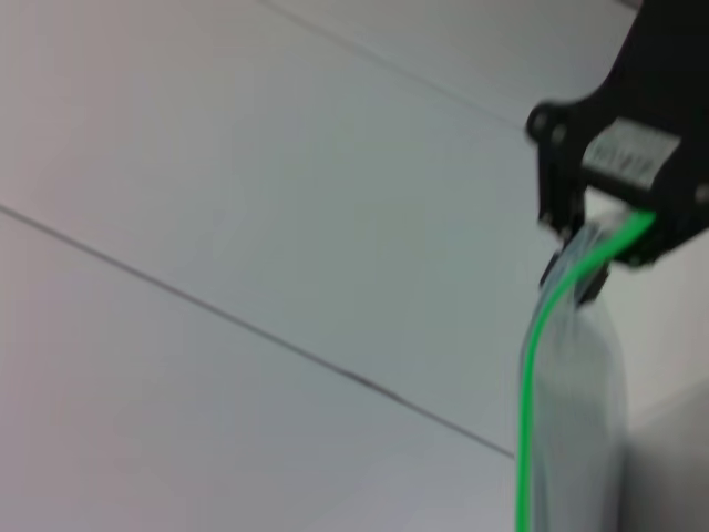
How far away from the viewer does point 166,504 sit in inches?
17.62

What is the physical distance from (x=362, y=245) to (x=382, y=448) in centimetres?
17.3

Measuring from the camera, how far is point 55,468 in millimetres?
442

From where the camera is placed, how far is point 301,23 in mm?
679

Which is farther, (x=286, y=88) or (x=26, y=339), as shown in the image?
(x=286, y=88)

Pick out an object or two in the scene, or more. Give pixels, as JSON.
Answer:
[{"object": "zipper", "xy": [531, 365]}]

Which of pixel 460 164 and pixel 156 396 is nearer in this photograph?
pixel 156 396

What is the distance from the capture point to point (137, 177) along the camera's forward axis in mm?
545

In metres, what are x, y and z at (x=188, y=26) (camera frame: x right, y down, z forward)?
(-0.147, -0.226, 0.633)

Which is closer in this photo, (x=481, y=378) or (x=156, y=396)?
(x=156, y=396)

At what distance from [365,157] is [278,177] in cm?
8.7

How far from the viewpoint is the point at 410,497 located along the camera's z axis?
49.3cm

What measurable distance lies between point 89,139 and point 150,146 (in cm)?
4.7

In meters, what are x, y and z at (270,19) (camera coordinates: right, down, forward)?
(-0.074, -0.244, 0.665)

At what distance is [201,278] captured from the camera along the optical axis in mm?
521

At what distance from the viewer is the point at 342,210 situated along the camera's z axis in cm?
59.4

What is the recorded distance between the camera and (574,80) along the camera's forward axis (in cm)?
77.0

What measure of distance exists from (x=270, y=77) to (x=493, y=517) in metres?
0.427
